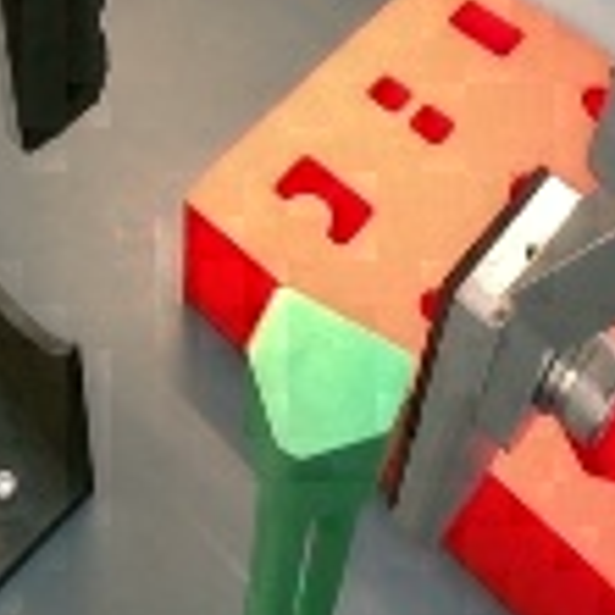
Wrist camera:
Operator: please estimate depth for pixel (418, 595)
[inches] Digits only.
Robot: 14.2
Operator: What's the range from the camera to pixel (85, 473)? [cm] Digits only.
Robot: 35.5
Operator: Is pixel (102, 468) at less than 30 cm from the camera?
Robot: no
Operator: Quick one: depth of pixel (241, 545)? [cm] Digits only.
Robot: 36.1
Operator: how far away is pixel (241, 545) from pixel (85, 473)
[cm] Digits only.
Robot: 7.0
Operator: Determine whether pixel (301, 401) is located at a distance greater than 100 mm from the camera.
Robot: yes
